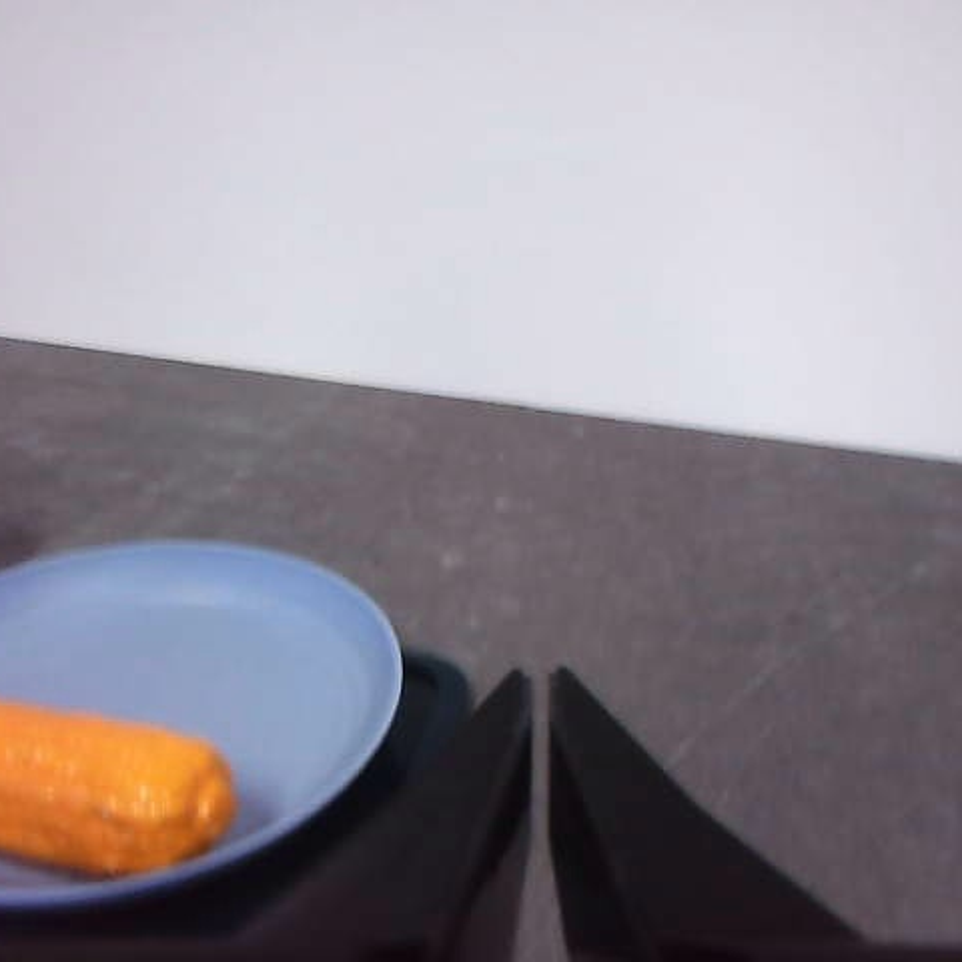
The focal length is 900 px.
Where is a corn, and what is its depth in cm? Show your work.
Pixel: (89, 792)
Opposite edges: (38, 860), (64, 714)
Size in pixels = sqrt((64 - 38)^2 + (860 - 714)^2) = 148 px
Real size ≈ 4.3 cm
Distance = focal length * real size / size in pixels = 900 * 4.3 / 148 = 26.1 cm
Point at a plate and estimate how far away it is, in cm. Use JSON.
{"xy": [249, 650], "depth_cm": 39.4}
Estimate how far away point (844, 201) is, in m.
0.672
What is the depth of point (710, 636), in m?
0.460
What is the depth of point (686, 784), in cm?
35.9
